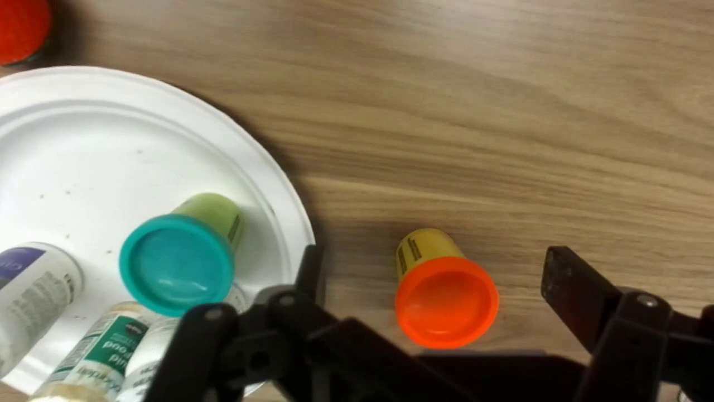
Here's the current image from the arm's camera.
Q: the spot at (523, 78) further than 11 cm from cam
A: yes
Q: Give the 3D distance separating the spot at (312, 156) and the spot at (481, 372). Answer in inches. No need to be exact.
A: 6 in
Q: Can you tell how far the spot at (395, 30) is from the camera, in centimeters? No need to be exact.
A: 21 cm
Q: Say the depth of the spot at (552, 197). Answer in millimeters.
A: 245 mm
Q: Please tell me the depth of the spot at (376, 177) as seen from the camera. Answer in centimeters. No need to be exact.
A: 24 cm
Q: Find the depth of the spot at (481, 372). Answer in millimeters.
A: 90 mm
